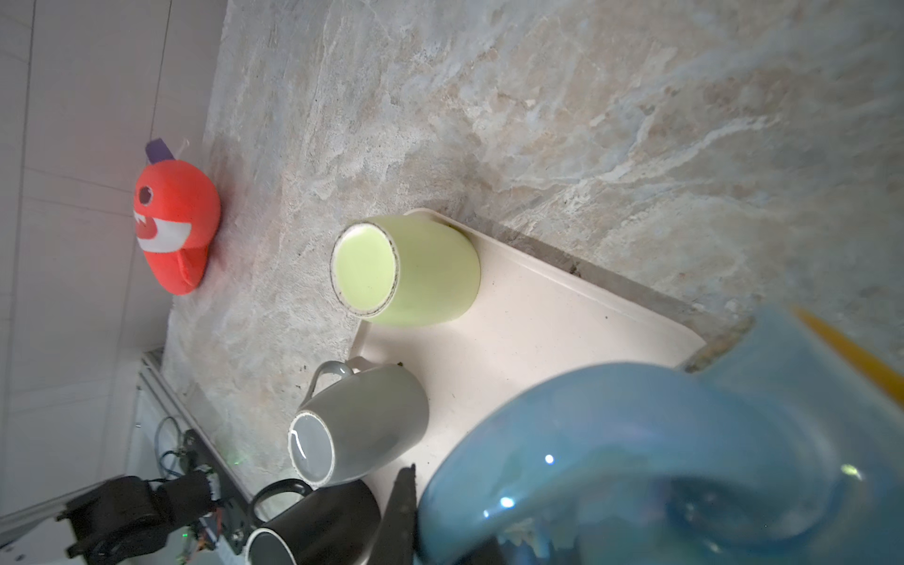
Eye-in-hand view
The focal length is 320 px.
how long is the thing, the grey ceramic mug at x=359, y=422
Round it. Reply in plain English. It measures roughly 11 cm.
